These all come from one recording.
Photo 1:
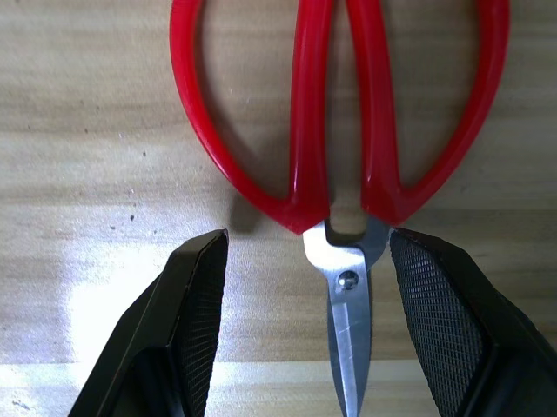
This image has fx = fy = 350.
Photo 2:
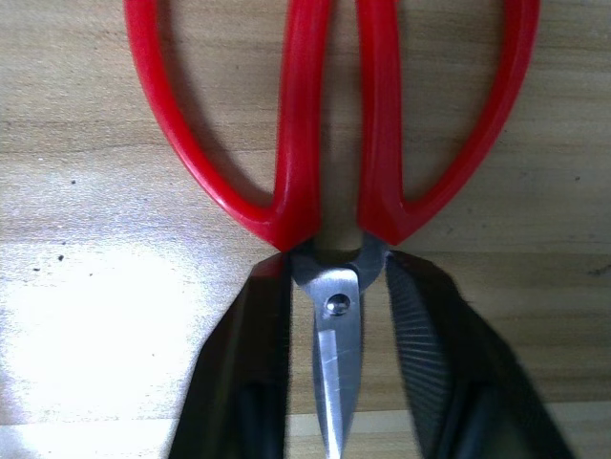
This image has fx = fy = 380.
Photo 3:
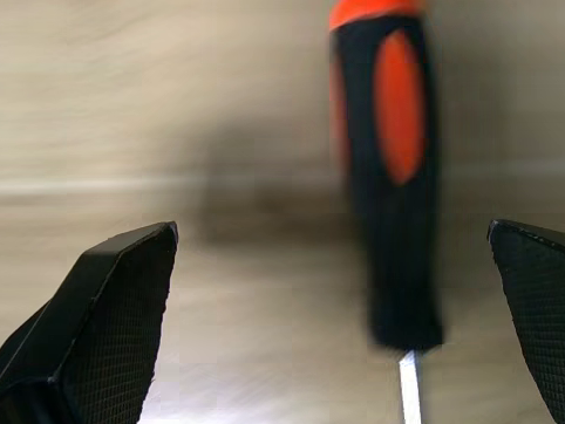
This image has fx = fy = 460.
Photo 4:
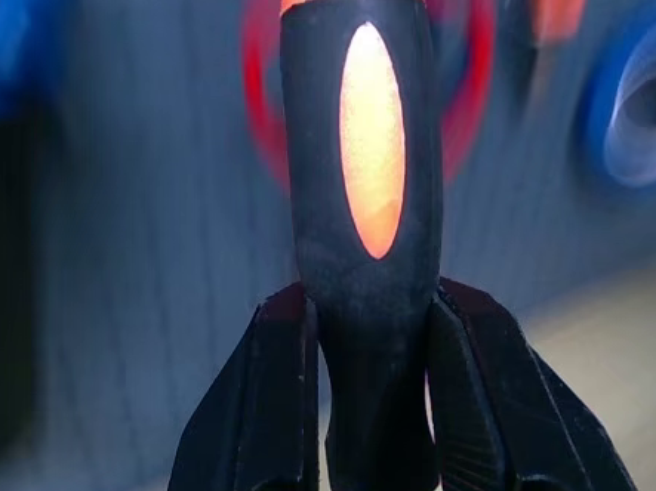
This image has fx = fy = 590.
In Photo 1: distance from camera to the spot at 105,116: 4 inches
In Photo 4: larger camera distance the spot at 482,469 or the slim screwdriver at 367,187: the slim screwdriver at 367,187
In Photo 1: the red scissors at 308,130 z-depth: 4 inches
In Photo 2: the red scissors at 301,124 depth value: 4 inches
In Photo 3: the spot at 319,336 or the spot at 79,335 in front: the spot at 79,335
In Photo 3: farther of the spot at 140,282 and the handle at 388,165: the handle at 388,165
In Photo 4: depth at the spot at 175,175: 11 inches
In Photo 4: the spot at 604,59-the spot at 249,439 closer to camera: the spot at 249,439
